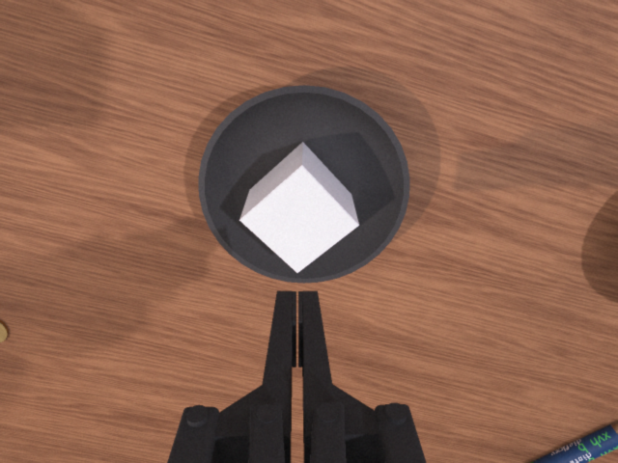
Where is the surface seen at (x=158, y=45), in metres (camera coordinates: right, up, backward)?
(-0.071, 0.087, -0.195)

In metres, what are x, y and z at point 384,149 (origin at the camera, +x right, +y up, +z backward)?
(0.037, 0.040, -0.200)

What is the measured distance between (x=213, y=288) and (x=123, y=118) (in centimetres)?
11.1

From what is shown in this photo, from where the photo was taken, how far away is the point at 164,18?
0.622 ft

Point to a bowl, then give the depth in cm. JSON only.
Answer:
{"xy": [338, 148], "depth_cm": 21.3}

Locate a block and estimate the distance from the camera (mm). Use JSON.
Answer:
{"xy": [299, 208], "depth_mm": 184}

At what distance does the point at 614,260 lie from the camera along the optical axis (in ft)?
0.820

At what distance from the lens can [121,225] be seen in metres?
0.238

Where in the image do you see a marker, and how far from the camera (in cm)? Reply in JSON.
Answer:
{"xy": [585, 448], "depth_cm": 31.3}

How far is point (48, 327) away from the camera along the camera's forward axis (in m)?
0.271

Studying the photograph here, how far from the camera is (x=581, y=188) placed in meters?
0.229

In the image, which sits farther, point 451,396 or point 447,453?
point 447,453

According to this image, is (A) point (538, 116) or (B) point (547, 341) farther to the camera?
(B) point (547, 341)

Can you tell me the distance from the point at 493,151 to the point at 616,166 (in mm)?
68

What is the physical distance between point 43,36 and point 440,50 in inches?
7.32

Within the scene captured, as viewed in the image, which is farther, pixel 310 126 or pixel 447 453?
pixel 447 453

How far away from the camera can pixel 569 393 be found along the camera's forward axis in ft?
0.988

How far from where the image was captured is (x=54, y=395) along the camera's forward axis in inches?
11.82

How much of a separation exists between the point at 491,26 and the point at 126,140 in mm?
187

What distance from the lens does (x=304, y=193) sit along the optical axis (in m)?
0.181
